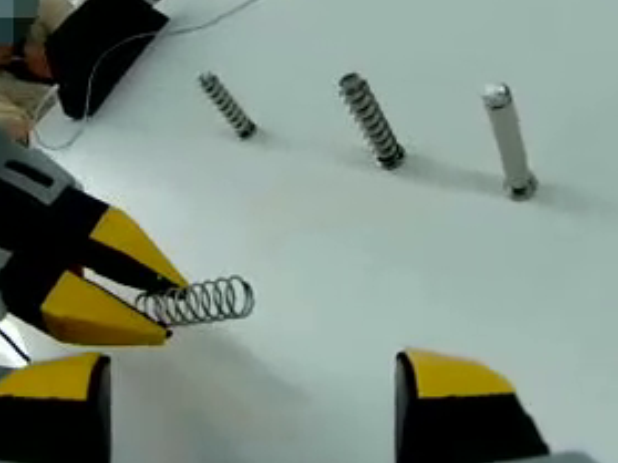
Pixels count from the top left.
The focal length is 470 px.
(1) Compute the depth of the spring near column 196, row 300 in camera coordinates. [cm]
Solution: 17 centimetres
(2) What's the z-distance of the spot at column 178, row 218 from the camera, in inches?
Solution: 13 inches
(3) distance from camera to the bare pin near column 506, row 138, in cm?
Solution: 17 centimetres
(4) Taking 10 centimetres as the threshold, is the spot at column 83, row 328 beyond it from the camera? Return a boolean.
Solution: true
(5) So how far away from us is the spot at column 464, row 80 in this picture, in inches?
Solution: 10 inches
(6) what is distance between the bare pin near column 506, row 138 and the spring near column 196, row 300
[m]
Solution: 0.14 metres
